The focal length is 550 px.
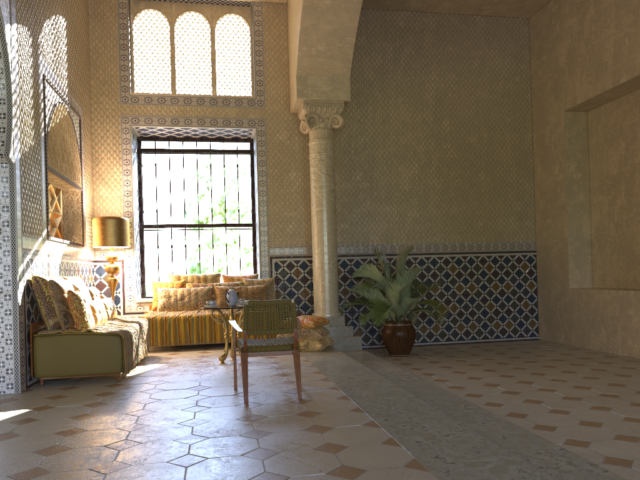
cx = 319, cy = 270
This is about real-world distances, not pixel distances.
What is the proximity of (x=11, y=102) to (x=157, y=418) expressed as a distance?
4767 mm

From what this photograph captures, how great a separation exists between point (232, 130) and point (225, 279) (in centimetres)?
357

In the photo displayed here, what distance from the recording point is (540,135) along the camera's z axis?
45.9 feet

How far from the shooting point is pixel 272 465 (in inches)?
171

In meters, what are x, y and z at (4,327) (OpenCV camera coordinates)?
(-4.23, 0.75, 7.41)

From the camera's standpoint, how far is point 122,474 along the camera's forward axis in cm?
426

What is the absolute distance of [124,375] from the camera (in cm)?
865

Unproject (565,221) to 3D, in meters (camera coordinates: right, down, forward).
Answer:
(5.82, -1.17, 13.13)

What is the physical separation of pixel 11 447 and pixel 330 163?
8.98 meters

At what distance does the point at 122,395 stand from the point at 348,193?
310 inches

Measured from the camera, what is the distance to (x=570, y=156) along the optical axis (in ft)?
42.9

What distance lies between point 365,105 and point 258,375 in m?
7.93

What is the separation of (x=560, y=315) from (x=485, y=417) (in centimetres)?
815

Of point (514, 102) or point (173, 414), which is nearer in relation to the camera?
point (173, 414)

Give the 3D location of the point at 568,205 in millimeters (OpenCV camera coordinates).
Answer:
(5860, -1533, 13054)

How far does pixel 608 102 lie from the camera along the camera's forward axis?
12.5 metres

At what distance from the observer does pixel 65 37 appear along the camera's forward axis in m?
10.4

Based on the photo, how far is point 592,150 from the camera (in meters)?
13.0

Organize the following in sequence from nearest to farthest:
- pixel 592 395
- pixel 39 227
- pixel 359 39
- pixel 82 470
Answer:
pixel 82 470, pixel 592 395, pixel 39 227, pixel 359 39

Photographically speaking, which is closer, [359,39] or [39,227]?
[39,227]

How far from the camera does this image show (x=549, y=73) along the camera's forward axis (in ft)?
44.5

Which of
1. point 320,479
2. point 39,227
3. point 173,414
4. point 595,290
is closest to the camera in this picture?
point 320,479

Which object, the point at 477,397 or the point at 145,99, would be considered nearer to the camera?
the point at 477,397
